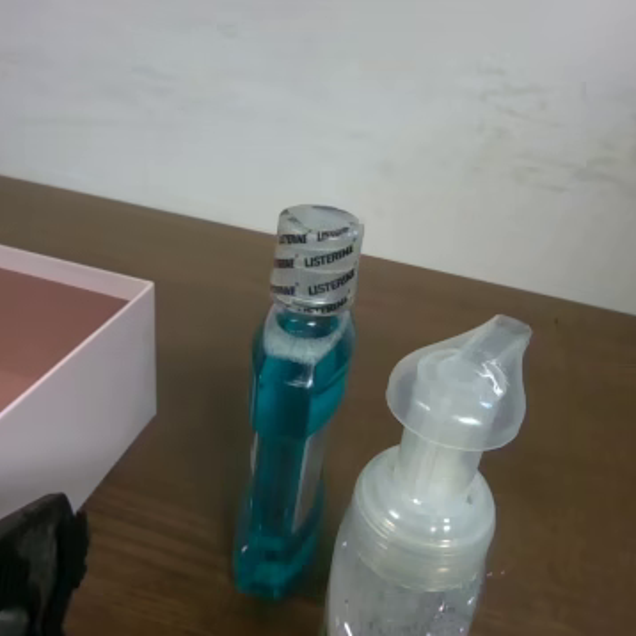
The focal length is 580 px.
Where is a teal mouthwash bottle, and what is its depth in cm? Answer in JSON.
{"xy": [297, 414], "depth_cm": 20.9}
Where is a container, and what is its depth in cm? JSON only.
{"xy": [57, 414], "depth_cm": 24.9}
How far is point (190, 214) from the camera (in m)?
0.643
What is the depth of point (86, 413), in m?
0.274
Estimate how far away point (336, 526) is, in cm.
30.9
